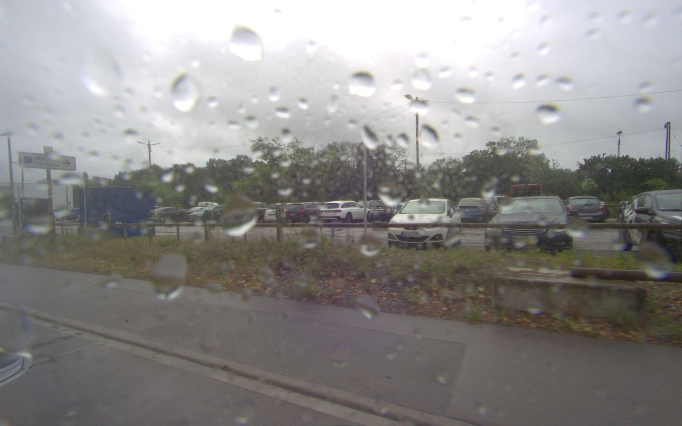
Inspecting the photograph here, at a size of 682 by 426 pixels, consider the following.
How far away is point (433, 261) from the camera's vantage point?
6224 mm

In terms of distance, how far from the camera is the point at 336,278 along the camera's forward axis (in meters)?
6.39

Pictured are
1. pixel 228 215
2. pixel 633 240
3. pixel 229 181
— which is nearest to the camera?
pixel 633 240

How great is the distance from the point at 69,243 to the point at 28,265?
2366 millimetres

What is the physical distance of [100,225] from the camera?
1399cm

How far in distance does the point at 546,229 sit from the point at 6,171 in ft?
52.4

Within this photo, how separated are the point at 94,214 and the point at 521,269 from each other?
17694 mm

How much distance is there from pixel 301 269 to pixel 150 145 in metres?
39.1

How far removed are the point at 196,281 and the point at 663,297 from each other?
7.32m

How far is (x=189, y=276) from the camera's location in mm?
7106

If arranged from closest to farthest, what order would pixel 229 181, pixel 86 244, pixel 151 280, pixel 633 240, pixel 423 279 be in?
pixel 423 279
pixel 151 280
pixel 633 240
pixel 86 244
pixel 229 181

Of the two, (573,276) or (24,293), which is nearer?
(573,276)

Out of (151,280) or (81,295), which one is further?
(151,280)

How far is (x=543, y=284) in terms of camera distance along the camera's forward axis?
4.32 metres

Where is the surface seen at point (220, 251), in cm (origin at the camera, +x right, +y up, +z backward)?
(-293, -75, -840)

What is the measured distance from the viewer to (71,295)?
19.9ft

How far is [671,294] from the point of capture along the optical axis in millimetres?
4551

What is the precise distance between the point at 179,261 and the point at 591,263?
7.83m

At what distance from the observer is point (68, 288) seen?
22.0 feet

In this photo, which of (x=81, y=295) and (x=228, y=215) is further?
(x=228, y=215)

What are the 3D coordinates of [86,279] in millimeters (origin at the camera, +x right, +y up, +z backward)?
(-5371, -1217, -7346)

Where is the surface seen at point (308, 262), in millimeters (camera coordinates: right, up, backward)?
(-635, -809, -6748)

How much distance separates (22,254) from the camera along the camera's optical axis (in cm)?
1139
